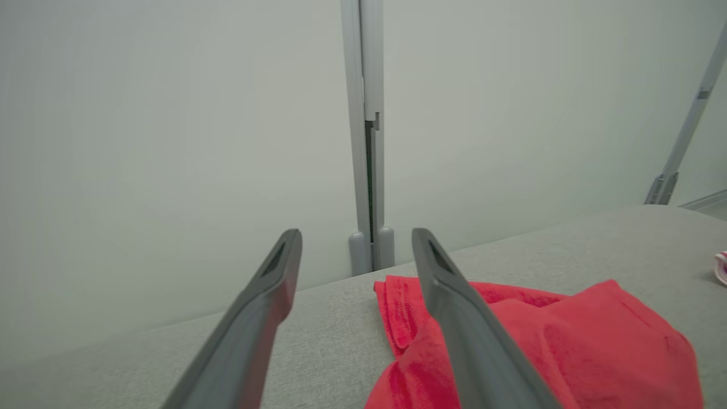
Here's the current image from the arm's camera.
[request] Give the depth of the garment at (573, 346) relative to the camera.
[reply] ~15.2cm
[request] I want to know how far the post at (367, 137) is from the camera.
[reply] ~58.1cm
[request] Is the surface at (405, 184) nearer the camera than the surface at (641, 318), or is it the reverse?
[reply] the surface at (641, 318)
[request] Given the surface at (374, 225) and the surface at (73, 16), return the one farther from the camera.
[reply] the surface at (374, 225)
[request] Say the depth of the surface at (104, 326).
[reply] ~57.2cm
